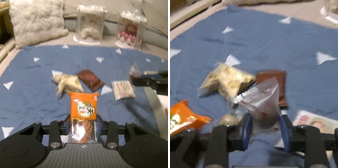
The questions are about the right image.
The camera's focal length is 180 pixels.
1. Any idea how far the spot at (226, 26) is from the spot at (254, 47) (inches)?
I'd say 5.6 inches.
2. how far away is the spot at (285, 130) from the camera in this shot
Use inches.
Estimated at 4.2 inches.
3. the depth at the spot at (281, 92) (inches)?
About 11.0 inches.
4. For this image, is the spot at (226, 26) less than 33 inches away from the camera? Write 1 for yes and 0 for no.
1
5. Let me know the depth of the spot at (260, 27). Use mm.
443 millimetres from the camera.
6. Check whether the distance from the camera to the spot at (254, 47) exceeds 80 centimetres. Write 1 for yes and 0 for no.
0
